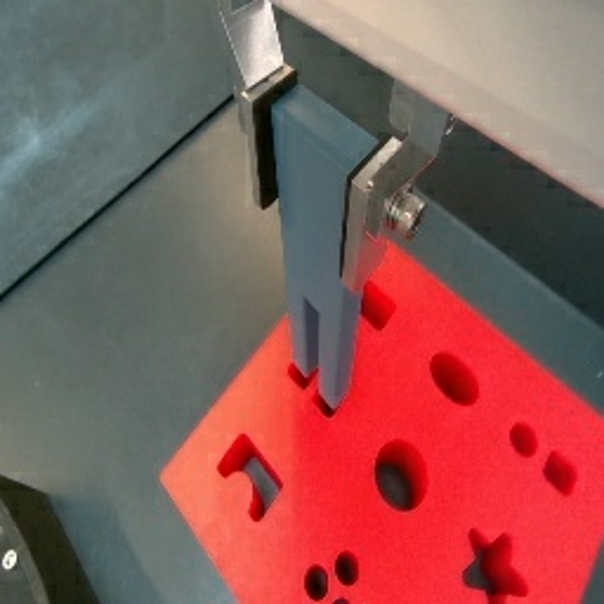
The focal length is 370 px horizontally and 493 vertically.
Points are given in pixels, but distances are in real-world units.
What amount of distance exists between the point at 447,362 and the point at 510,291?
0.122m

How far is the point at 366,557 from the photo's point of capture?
0.225 meters

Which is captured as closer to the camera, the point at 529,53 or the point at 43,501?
the point at 529,53

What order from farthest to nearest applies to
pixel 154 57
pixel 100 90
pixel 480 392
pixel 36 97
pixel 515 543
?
pixel 154 57 → pixel 100 90 → pixel 36 97 → pixel 480 392 → pixel 515 543

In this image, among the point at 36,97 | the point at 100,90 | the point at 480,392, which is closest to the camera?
the point at 480,392

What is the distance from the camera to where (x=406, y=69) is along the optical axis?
0.080m

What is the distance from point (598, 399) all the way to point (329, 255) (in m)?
0.301

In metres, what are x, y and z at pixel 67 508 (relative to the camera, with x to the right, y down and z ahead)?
(-0.182, 0.124, 0.291)

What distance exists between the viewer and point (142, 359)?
1.114 feet

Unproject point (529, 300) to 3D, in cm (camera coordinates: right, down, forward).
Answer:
(22.3, -0.1, 34.7)

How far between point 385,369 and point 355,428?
42 millimetres

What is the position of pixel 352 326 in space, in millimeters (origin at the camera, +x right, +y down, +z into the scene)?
(26, 9, 169)

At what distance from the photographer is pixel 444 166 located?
15.06 inches

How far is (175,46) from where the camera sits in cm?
45.0

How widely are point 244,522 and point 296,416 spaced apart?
62 mm

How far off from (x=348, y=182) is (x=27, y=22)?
437 millimetres

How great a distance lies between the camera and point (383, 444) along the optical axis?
0.252 metres

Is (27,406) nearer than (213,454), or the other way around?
(213,454)

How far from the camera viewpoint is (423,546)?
22.6 cm

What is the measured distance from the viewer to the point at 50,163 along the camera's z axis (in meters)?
0.389

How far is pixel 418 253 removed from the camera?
1.226 feet

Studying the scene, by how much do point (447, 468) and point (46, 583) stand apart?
10.23 inches

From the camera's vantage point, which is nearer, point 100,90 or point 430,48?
point 430,48
